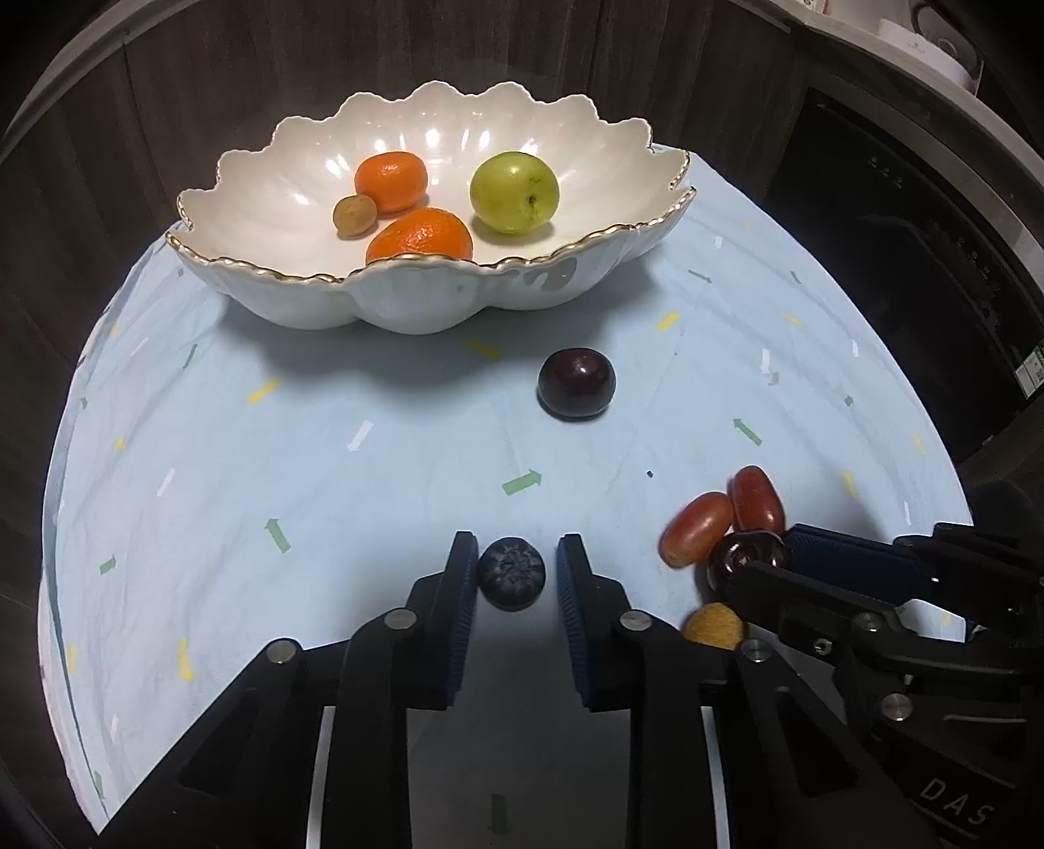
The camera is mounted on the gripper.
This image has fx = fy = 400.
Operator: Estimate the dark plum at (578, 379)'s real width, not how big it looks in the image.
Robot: 0.029 m
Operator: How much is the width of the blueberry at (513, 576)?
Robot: 0.021 m
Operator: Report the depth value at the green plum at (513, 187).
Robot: 0.172 m
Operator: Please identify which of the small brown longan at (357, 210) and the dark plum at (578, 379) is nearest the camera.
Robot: The dark plum
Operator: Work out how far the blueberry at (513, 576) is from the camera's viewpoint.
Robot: 0.111 m
